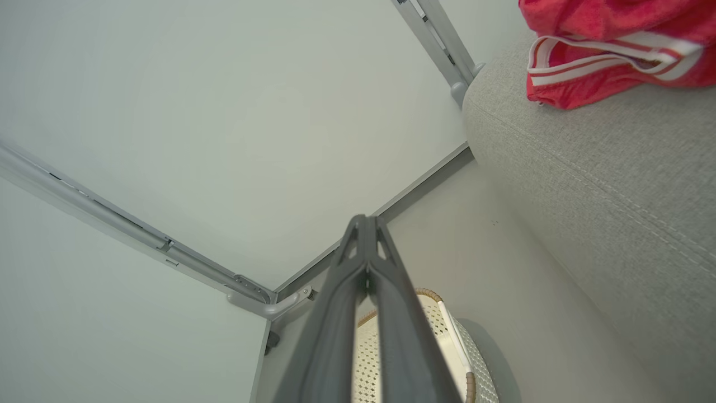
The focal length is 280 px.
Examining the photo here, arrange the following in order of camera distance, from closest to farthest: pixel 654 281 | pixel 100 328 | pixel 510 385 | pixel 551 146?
pixel 654 281 < pixel 551 146 < pixel 510 385 < pixel 100 328

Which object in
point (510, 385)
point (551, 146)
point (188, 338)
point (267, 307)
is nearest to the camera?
point (551, 146)

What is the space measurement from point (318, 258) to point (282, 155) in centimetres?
41.4

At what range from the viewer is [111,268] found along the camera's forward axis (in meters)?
0.686

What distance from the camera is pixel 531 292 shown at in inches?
19.69

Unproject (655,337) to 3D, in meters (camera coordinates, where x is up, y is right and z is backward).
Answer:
(-0.106, 0.230, -0.197)

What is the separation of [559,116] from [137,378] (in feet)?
2.991

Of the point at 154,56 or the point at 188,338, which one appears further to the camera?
the point at 188,338

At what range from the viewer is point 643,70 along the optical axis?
0.577ft

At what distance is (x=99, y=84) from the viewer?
0.642 meters

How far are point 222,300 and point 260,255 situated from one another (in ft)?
0.605

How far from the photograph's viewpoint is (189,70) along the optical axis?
2.118ft

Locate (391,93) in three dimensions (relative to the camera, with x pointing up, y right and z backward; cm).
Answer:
(27.8, 8.9, -70.8)

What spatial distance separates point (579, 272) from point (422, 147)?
56.7 centimetres

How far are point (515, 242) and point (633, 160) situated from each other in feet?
1.418

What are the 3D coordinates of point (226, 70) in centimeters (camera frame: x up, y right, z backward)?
(31.3, -31.5, -65.3)

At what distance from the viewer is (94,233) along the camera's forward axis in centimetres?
70.5

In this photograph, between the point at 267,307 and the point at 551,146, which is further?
the point at 267,307

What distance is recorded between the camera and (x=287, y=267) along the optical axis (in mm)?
1015

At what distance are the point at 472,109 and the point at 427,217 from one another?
0.456 m

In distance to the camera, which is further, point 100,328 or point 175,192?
point 175,192

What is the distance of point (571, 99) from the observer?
246 millimetres

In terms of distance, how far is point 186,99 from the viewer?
0.680 metres
